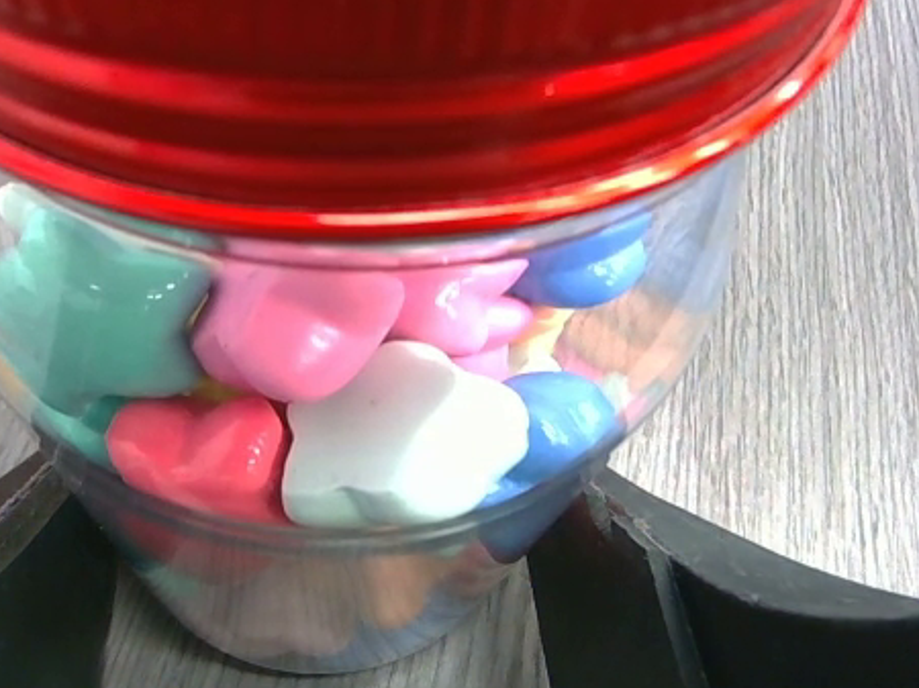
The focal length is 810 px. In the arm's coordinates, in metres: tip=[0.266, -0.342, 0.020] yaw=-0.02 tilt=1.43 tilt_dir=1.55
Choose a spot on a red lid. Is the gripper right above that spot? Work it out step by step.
Red lid: pixel (325, 45)
Spot straight below the gripper: (323, 463)
Offset right in the image ≈ -0.002 m
Offset up in the image ≈ -0.025 m (as if seen from straight overhead; perspective puts the point's pixel above the landing spot)
Image right, in the arm's axes = (cos(yaw), sin(yaw)) = (cos(-0.02), sin(-0.02)) = (1.000, -0.020)
Image up, in the arm's axes = (-sin(yaw), cos(yaw)) = (0.020, 1.000)
Move = offset right · image right + offset up · image up = -0.002 · (1.000, -0.020) + (-0.025) · (0.020, 1.000) = (-0.003, -0.025) m
New position = tip + move = (0.266, -0.342) + (-0.003, -0.025) = (0.263, -0.367) m
Length of the move = √((-0.003)² + (-0.025)²) = 0.025 m
Lined up (within 0.02 m)? 0.025 ≥ 0.02, so no
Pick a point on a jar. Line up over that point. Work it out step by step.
Jar: pixel (333, 160)
Spot straight below the gripper: (323, 463)
Offset right in the image ≈ -0.002 m
Offset up in the image ≈ -0.025 m (as if seen from straight overhead; perspective puts the point's pixel above the landing spot)
Image right, in the arm's axes = (cos(yaw), sin(yaw)) = (cos(-0.02), sin(-0.02)) = (1.000, -0.020)
Image up, in the arm's axes = (-sin(yaw), cos(yaw)) = (0.020, 1.000)
Move = offset right · image right + offset up · image up = -0.002 · (1.000, -0.020) + (-0.025) · (0.020, 1.000) = (-0.003, -0.025) m
New position = tip + move = (0.266, -0.342) + (-0.003, -0.025) = (0.263, -0.367) m
Length of the move = √((-0.003)² + (-0.025)²) = 0.025 m
Lined up before moving (within 0.02 m)? 0.025 ≥ 0.02, so no
